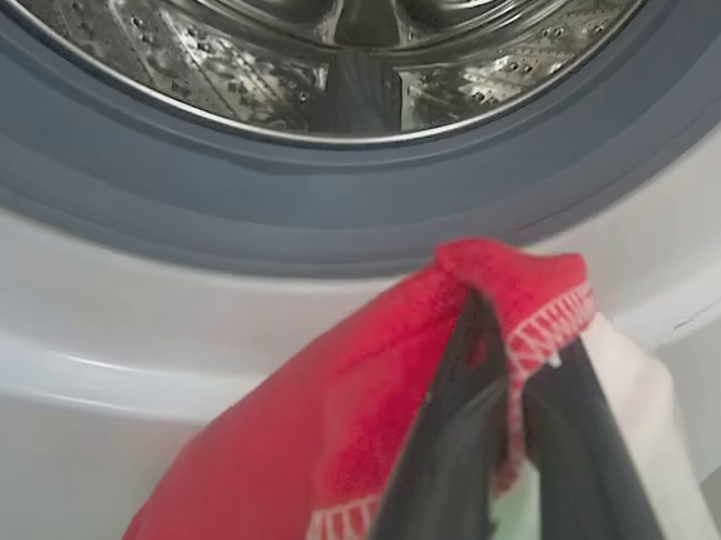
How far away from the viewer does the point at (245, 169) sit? 26.9 centimetres
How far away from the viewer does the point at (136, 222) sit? 23.7 centimetres
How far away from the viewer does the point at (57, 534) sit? 38.3 centimetres
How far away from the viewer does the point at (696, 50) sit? 18.0 centimetres
